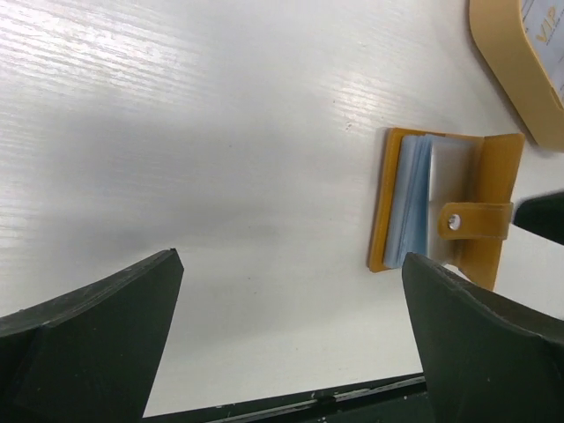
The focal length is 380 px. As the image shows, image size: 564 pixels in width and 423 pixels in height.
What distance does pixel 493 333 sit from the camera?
0.075 metres

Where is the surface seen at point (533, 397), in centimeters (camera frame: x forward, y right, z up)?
(6.1, 4.3, -3.2)

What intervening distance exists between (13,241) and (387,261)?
220 mm

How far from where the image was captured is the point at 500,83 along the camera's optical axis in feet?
0.933

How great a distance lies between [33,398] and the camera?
72 mm

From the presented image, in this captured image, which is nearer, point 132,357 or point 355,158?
point 132,357

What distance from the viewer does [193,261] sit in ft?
0.729

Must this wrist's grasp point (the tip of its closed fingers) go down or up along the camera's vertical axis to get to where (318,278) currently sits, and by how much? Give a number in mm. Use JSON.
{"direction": "down", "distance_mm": 28}

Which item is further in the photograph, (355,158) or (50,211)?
(355,158)

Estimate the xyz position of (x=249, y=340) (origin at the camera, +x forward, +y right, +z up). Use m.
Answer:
(0.251, -0.021, -0.085)

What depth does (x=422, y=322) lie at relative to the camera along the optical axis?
0.120 metres

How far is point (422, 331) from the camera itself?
121mm

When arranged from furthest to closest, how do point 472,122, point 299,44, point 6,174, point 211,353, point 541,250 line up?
1. point 541,250
2. point 472,122
3. point 211,353
4. point 299,44
5. point 6,174

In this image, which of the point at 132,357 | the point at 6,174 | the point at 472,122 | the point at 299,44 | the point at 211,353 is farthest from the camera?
the point at 472,122

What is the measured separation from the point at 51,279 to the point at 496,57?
312 millimetres

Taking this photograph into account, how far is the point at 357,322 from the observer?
0.288 meters

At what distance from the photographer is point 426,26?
25.2cm

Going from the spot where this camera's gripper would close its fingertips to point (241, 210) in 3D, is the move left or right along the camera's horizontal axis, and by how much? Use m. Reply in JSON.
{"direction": "left", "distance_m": 0.028}

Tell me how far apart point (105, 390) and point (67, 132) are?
5.13 inches

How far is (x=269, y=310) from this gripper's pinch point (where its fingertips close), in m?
0.113

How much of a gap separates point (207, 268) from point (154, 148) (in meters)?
0.074

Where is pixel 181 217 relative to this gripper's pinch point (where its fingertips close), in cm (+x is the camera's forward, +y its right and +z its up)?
(6.4, -5.9, 1.5)

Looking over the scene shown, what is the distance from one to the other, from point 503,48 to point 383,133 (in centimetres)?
10.2

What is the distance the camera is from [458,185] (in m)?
0.261

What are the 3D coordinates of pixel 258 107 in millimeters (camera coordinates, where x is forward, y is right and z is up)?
(217, -13, 59)

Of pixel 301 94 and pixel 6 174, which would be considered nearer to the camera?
pixel 6 174

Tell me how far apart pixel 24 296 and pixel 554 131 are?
0.374m
